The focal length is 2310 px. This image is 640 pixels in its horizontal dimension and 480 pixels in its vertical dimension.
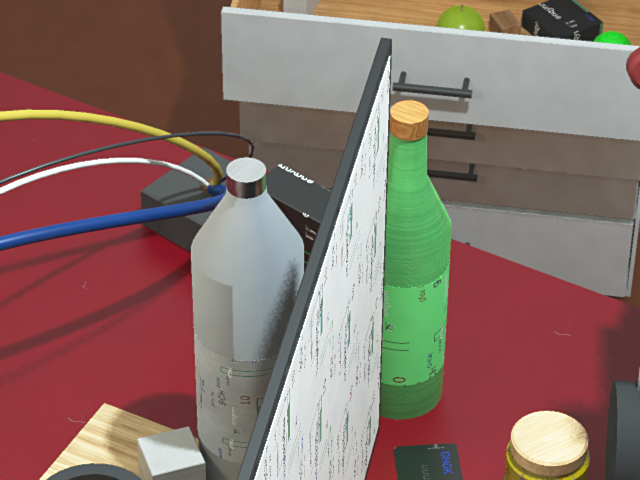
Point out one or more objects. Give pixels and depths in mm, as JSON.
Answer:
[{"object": "jar", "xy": [547, 448], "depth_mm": 1786}]

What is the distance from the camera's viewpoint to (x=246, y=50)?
301.2cm

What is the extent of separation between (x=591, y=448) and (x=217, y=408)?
0.331m

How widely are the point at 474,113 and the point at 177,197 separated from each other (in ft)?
3.117

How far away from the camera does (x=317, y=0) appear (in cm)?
323.0

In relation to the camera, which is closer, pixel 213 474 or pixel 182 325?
pixel 213 474

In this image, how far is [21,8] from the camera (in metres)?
4.036

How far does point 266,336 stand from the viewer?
1.795 metres

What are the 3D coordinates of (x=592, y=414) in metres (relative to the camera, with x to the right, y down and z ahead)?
(0.234, 0.150, 1.987)

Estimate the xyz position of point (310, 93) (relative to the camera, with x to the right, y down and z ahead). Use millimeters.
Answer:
(-13, -193, 3040)

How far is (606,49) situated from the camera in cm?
292.2

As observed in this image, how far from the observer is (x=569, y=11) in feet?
10.429

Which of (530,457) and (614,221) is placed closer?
(530,457)

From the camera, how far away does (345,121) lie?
10.495ft

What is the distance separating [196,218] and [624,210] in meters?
1.352

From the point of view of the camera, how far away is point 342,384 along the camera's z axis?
5.242 feet

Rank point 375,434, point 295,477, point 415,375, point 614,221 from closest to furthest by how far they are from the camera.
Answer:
point 295,477
point 375,434
point 415,375
point 614,221

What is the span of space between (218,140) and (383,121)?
2144 millimetres
